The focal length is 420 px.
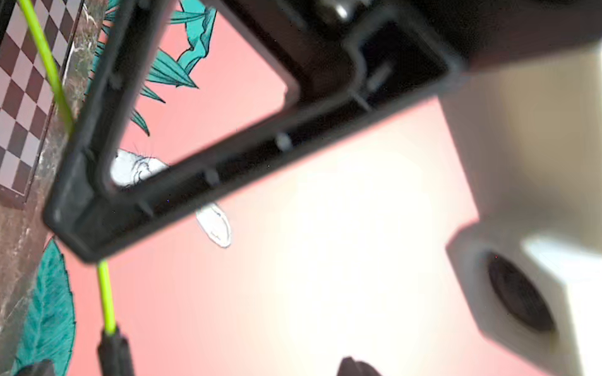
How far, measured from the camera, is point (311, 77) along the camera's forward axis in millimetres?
92

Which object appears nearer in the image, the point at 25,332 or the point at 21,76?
the point at 21,76

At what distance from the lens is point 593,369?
4.28 inches

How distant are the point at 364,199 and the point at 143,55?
2.197ft

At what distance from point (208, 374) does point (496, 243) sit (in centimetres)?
60.6

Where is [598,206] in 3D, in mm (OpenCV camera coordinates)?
(55, 2, 101)

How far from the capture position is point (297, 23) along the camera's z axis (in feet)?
0.257

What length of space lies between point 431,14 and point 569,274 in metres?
0.058

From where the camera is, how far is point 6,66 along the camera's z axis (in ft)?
1.150

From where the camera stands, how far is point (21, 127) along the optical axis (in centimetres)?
39.9

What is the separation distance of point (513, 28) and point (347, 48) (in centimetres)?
2.3

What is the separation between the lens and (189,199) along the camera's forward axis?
81 millimetres

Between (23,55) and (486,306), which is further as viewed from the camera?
(23,55)

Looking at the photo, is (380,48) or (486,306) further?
(486,306)

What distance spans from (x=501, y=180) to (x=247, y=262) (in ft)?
1.919

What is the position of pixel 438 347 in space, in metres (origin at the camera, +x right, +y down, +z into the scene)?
(0.184, 0.209, 0.713)

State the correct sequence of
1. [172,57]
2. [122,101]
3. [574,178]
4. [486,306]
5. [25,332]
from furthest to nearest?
1. [172,57]
2. [25,332]
3. [486,306]
4. [574,178]
5. [122,101]

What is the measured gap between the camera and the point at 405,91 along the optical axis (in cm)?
8.0

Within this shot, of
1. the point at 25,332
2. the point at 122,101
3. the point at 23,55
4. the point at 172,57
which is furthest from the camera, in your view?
the point at 172,57

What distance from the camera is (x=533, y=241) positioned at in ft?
0.363

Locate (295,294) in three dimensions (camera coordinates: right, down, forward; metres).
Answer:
(-0.016, 0.149, 0.686)

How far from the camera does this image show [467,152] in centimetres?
12.7
